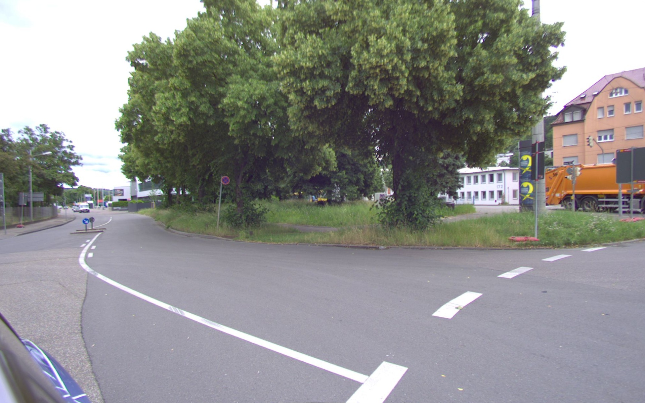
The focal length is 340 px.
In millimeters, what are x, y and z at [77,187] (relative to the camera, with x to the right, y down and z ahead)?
(-38920, -2082, 54333)

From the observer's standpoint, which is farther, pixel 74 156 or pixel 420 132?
pixel 74 156

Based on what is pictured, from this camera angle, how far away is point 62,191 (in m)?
54.2

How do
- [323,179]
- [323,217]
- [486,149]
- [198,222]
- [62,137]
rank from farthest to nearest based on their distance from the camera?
[62,137], [323,179], [323,217], [198,222], [486,149]

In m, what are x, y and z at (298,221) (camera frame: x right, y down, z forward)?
(-1.38, 1.49, 24.04)

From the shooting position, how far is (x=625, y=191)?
21.5m

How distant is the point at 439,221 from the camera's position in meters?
12.8

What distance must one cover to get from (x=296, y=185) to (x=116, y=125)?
17.1 metres

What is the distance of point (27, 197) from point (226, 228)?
36.7m

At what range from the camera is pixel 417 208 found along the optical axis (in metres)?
13.1

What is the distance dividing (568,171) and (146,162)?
112ft

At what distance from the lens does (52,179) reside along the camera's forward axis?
50627 millimetres

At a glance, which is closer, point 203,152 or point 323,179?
point 203,152

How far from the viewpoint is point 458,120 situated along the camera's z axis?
1126 cm

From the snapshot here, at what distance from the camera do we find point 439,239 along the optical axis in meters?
11.7

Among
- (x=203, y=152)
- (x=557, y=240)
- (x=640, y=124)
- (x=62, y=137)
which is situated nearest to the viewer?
(x=557, y=240)

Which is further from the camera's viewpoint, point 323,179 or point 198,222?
point 323,179

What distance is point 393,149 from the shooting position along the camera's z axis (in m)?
14.9

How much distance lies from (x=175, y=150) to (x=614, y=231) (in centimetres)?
2755

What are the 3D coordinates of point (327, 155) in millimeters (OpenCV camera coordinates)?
(568, -2600, 19869)

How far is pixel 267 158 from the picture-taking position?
1864 cm

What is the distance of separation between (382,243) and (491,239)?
11.7 ft

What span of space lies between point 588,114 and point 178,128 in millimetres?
55435
